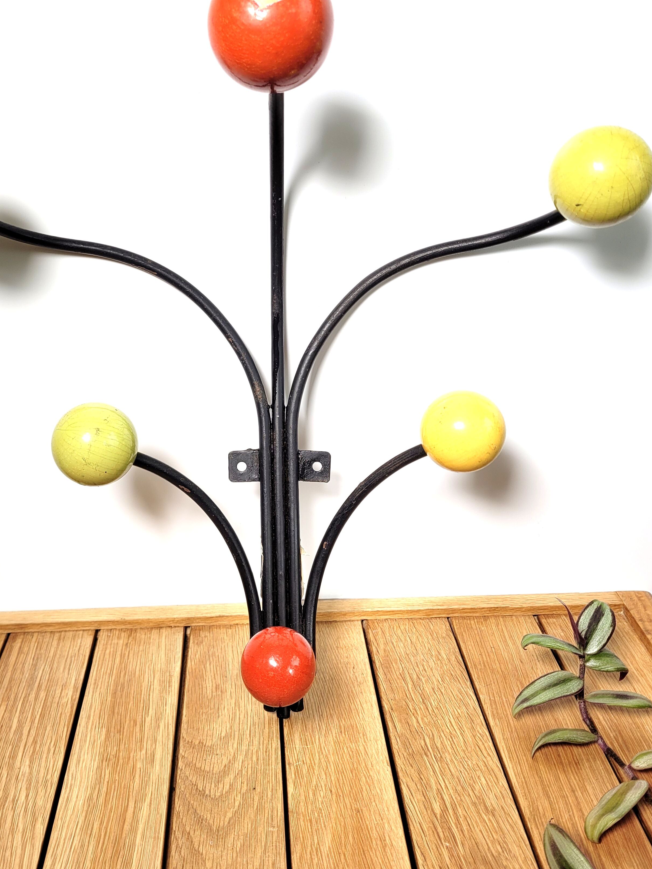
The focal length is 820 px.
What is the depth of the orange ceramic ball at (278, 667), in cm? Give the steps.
Endpoints: (276, 626), (276, 707)
Real span ≈ 4.9 cm
Span in the image = 707 - 626 = 81 px
Distance from the camera = focal length · real span / span in the image = 820 · 4.9 / 81 = 49.6 cm
